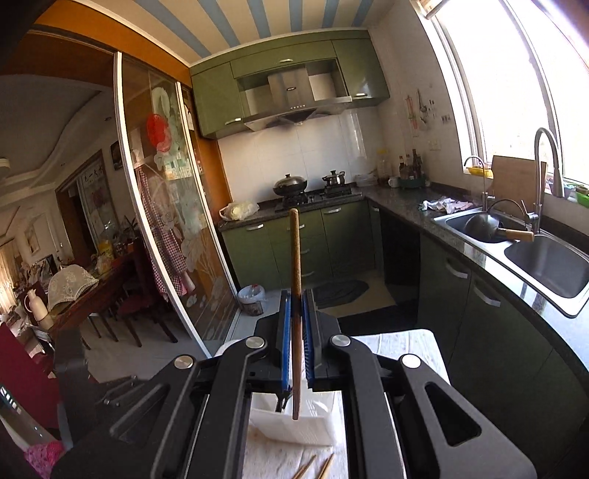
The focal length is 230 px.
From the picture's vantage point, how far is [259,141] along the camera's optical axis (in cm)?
215.7

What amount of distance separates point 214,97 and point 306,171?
1195 millimetres

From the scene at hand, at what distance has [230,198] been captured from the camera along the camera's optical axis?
2.35 m

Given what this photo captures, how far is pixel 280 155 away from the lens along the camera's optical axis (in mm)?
2203

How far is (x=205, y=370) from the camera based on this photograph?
0.232 feet

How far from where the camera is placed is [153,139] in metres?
1.11

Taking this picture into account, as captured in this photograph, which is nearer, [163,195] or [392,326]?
[163,195]

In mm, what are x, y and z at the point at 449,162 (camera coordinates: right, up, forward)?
(1099, 566, 1242)

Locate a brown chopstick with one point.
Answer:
(295, 280)

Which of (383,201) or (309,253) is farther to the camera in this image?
(309,253)

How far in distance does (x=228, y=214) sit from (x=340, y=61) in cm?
174.3

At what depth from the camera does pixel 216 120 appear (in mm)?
1737

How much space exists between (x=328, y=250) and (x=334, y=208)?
0.37m

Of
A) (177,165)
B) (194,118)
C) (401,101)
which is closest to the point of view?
(177,165)

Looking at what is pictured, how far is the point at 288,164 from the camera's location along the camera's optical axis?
223.6 centimetres

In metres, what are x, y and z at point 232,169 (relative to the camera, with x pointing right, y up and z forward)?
(-0.643, 0.784, 2.259)

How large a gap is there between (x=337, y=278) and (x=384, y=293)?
48.1 cm

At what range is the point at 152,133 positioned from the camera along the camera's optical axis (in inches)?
43.09
